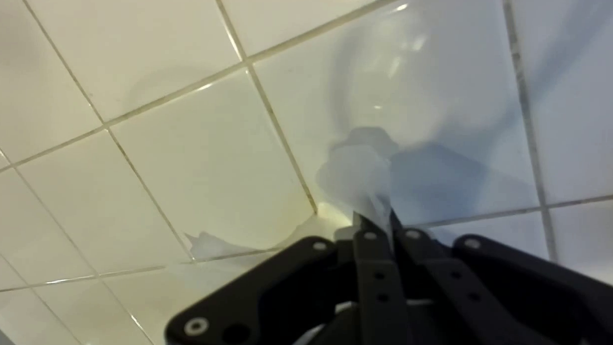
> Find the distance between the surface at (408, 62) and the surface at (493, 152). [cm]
5.7 cm
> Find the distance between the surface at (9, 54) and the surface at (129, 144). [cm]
9.1 cm
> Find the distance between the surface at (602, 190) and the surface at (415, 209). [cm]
8.0 cm
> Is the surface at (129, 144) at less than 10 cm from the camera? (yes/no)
No
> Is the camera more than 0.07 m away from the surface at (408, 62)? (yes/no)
Yes
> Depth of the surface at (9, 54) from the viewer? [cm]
22.7 cm
